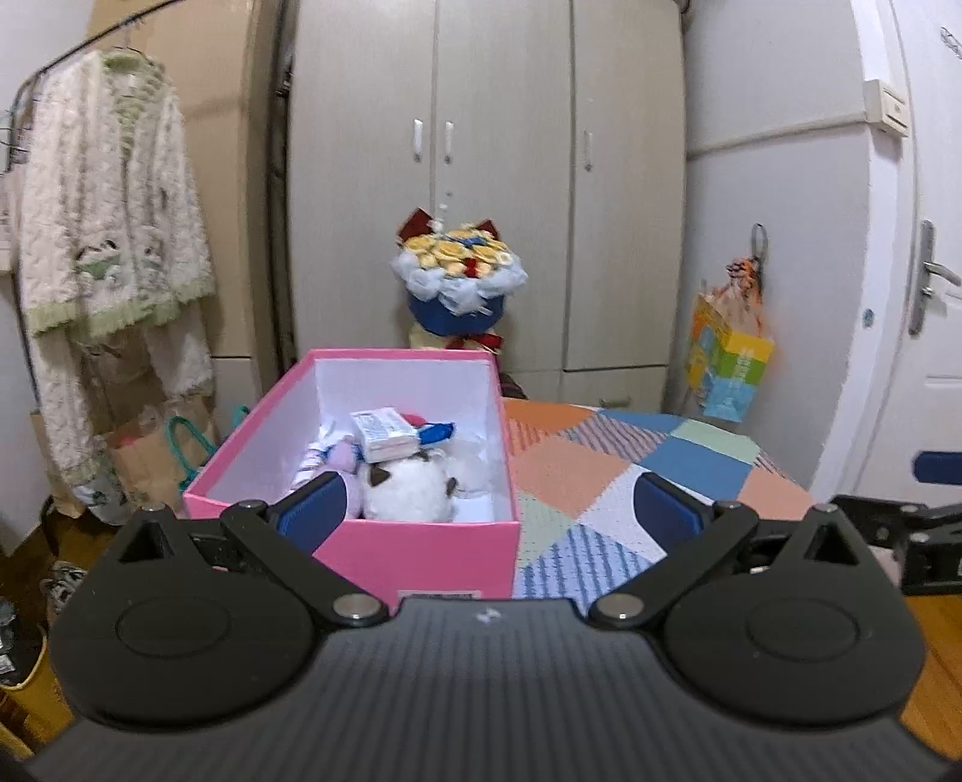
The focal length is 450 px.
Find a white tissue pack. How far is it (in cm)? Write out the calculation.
Pixel: (385, 435)
Endpoints: (359, 439), (415, 428)
Span in pixels = √((415 - 359)² + (439 - 428)²) = 57 px
Physical span ≈ 4.3 cm
Depth = focal length × physical span / span in pixels = 450 × 4.3 / 57 = 33.9 cm
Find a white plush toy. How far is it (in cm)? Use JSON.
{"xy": [409, 494], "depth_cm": 32.6}
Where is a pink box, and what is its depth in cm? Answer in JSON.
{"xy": [421, 551], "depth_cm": 22.5}
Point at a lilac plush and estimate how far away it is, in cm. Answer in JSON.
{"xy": [343, 458], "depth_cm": 32.9}
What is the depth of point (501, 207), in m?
1.038
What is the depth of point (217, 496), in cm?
25.2
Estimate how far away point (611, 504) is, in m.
0.408
